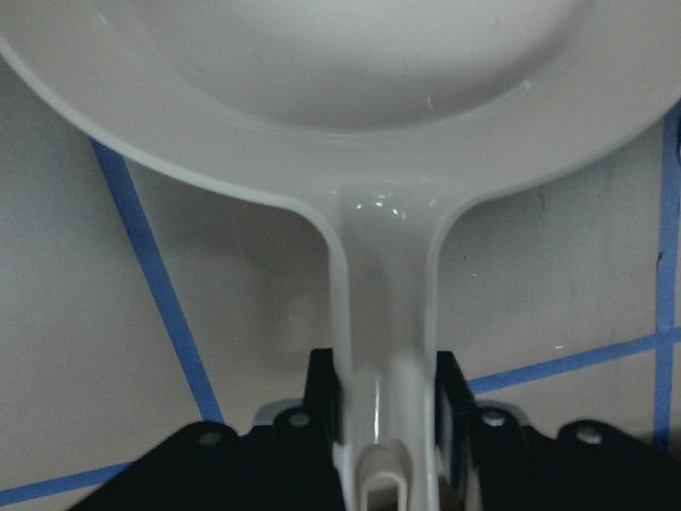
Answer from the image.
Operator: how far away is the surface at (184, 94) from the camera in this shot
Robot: About 16.8 centimetres
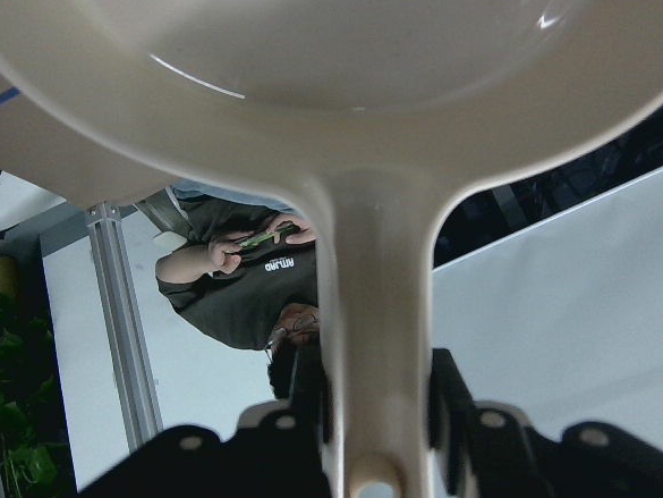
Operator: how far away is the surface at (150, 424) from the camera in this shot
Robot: About 60.5 centimetres
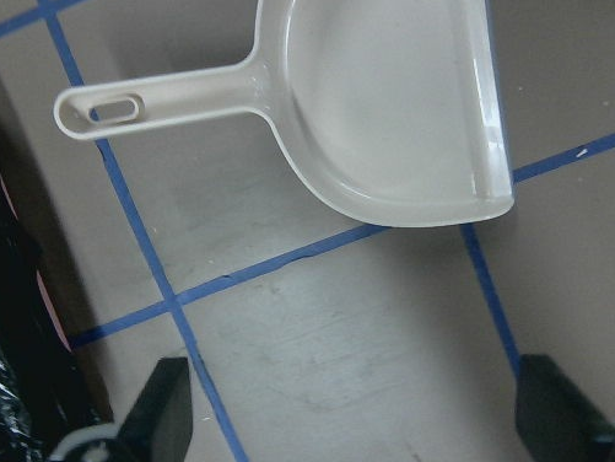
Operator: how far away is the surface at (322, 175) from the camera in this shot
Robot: About 43.7 centimetres
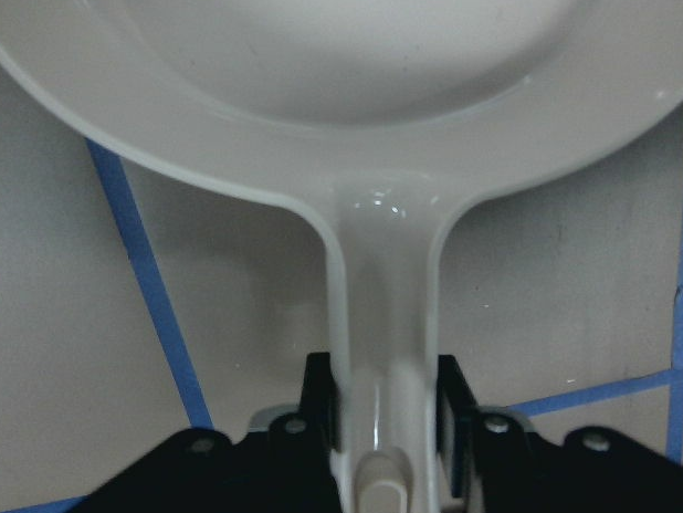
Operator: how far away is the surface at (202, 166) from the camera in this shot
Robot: About 14.5 centimetres
